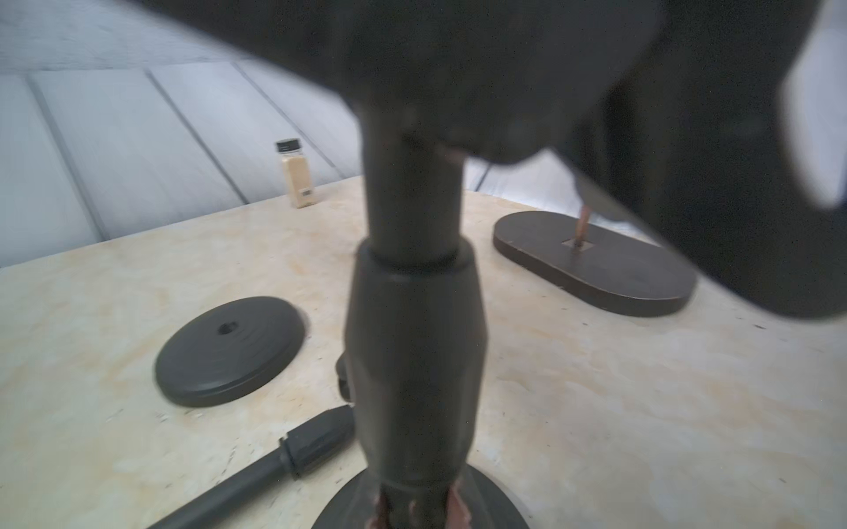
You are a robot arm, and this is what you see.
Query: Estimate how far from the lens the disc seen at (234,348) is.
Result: 23.4 centimeters
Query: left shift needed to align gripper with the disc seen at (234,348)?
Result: Yes
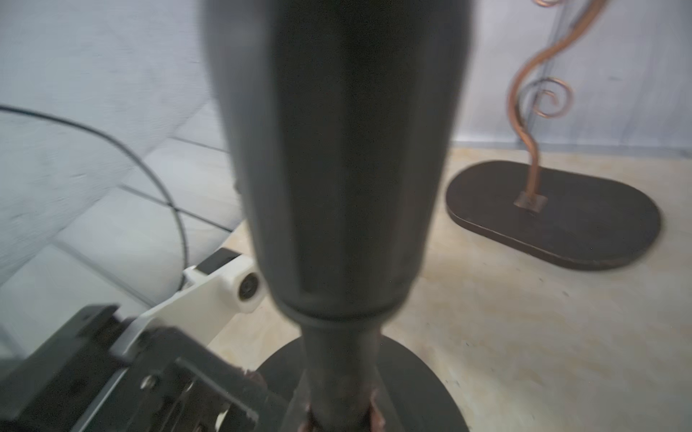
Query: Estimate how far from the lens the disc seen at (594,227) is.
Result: 26.2 centimeters
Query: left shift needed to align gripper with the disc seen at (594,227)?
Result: No
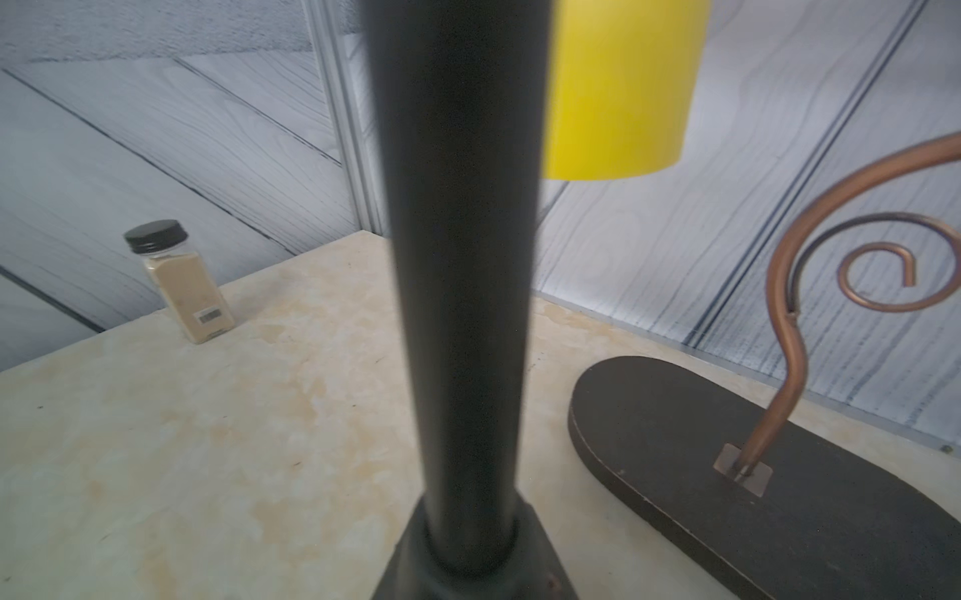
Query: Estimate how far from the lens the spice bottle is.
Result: 31.3 centimeters
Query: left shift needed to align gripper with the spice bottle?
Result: Yes
